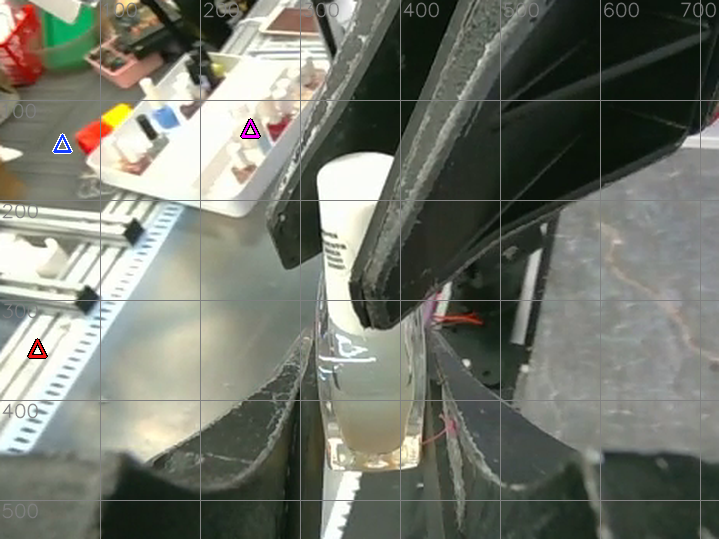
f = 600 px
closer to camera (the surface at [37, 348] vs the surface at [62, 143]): The surface at [37, 348].
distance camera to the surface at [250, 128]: 0.75 m.
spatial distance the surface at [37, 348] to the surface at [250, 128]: 0.36 m.
